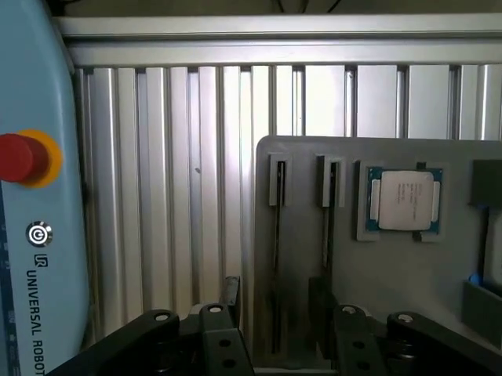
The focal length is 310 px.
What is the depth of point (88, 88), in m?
0.238
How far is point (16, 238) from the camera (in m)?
0.201
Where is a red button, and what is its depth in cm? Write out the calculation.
Location: (23, 156)
Edges: (24, 136), (24, 181)
Apparent size = 181 - 136 = 45 px
Real size ≈ 2.6 cm
Distance = focal length × real size / apparent size = 310 × 2.6 / 45 = 17.9 cm
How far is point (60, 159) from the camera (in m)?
0.195
